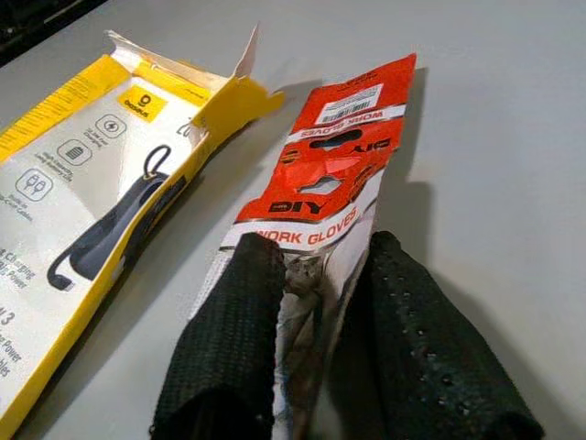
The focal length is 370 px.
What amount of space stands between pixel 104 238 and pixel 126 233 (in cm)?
3.5

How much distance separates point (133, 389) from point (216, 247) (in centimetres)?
5.7

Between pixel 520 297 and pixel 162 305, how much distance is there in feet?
0.383

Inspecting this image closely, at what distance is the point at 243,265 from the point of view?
78mm

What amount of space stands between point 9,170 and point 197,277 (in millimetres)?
101

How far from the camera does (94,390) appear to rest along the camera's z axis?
0.407 feet

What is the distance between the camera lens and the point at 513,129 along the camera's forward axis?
12.9 cm

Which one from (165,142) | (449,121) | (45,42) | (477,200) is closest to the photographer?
(477,200)

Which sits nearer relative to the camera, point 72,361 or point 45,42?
point 72,361

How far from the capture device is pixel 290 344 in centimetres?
9.7

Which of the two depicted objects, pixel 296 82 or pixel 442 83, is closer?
pixel 442 83

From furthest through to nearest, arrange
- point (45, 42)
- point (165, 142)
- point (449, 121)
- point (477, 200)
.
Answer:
point (45, 42) → point (165, 142) → point (449, 121) → point (477, 200)

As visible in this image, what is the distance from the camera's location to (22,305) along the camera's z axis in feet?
0.480

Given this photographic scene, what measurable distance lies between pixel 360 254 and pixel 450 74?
115 millimetres

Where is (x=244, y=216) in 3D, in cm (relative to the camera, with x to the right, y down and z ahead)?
(-1.8, 0.0, 13.6)

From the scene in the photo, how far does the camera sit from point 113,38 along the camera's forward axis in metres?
0.216

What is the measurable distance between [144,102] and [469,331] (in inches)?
7.58

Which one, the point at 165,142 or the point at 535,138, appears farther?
the point at 165,142

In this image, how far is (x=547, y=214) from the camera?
0.337 feet

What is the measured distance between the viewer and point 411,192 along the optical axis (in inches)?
4.92

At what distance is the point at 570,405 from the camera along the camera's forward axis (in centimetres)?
7.5

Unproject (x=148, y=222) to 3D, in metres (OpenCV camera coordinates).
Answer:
(-0.058, 0.002, 0.147)

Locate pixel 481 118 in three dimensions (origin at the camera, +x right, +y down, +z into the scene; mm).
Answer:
(70, -37, 138)
